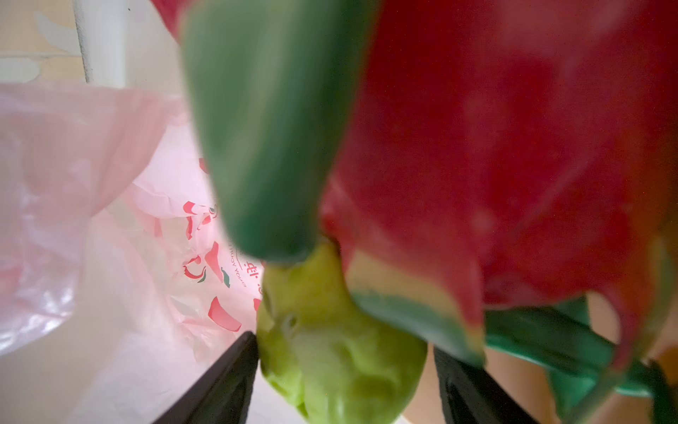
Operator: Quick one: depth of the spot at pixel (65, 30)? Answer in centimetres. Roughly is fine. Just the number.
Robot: 35
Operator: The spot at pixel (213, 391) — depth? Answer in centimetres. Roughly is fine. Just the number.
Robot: 7
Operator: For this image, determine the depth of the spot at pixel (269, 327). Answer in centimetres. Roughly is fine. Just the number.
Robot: 9
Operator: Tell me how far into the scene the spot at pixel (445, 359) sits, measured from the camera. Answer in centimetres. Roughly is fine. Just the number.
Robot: 9
